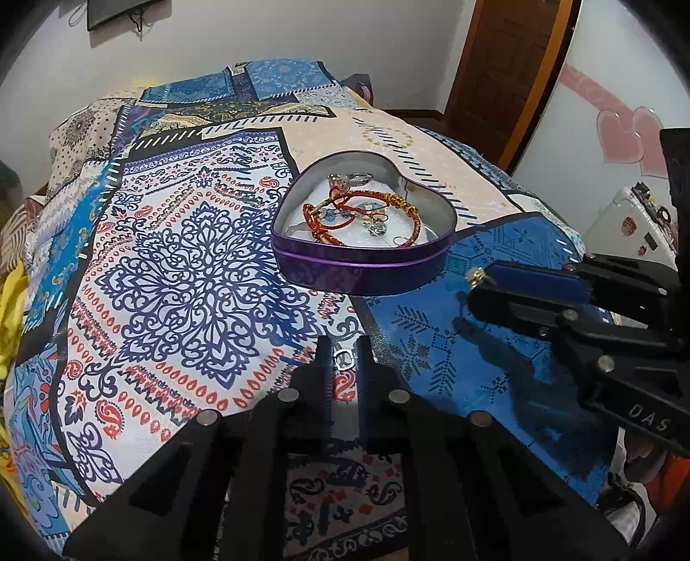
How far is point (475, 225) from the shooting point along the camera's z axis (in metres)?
0.175

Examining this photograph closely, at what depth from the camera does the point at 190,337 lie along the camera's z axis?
0.109 metres

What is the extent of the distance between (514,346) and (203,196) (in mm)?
236

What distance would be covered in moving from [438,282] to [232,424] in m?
0.129

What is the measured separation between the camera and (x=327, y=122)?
0.267m

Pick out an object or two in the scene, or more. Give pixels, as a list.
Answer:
- small silver ring [344, 358]
- gold ring [475, 274]

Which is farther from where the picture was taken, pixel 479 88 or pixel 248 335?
pixel 479 88

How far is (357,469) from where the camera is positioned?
0.085 metres

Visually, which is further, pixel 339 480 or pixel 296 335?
pixel 296 335

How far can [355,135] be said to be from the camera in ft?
0.813

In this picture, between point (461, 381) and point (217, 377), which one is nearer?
point (217, 377)

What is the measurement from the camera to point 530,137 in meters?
0.804

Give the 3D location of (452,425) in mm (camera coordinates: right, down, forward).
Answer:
(31, 43, 65)

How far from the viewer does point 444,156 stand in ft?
0.771

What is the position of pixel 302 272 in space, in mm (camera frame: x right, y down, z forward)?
(-22, -3, 136)

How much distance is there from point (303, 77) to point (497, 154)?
1531 mm

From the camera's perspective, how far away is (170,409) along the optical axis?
0.240 feet

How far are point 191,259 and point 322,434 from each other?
0.132 metres
